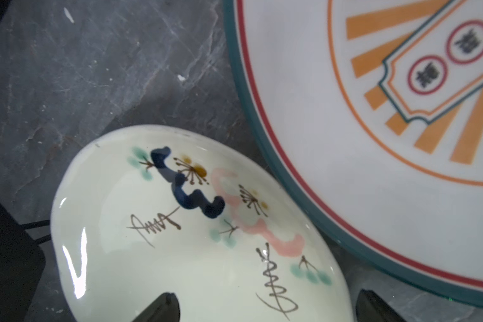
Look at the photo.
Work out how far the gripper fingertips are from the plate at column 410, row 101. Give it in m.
0.100 m

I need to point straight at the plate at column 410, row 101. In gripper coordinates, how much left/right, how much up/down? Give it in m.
0.058 m right; 0.076 m up

